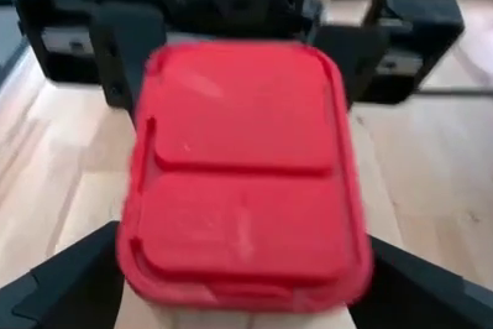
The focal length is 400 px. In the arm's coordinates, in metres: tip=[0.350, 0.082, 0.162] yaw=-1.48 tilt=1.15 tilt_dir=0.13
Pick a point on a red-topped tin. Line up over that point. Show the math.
Red-topped tin: pixel (241, 240)
Where the gripper would land: (234, 241)
Error right in the picture ≈ 0.000 m
Error up in the picture ≈ -0.022 m
Picture right, in the arm's axes = (cos(yaw), sin(yaw)) = (cos(-1.48), sin(-1.48)) = (0.091, -0.996)
Picture up, in the arm's axes = (-sin(yaw), cos(yaw)) = (0.996, 0.091)
Move = error right · picture right + error up · picture up = 0.000 · (0.091, -0.996) + (-0.022) · (0.996, 0.091) = (-0.022, -0.002) m
Goal = tip + move = (0.350, 0.082) + (-0.022, -0.002) = (0.328, 0.080) m
Distance to move = √((-0.022)² + (-0.002)²) = 0.022 m
Lined up to begin with (within 0.02 m)? 0.022 ≥ 0.02, so no
